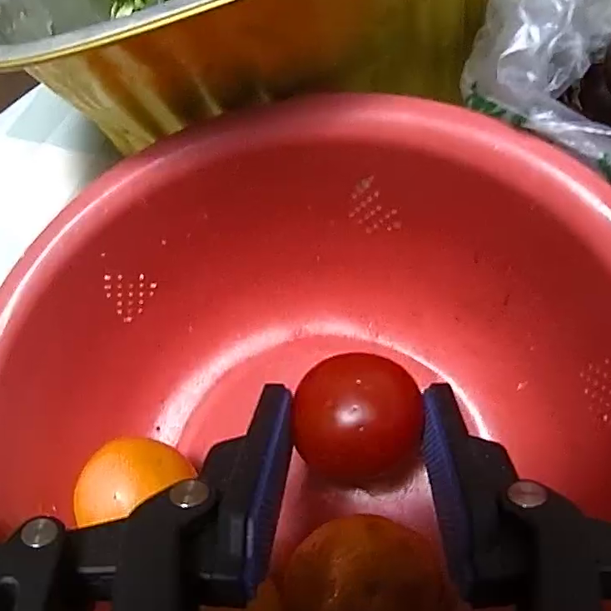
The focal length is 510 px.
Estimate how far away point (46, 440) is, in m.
0.126
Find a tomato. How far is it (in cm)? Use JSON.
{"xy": [357, 413], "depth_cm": 12.0}
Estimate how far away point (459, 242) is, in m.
0.134
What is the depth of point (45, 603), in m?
0.052
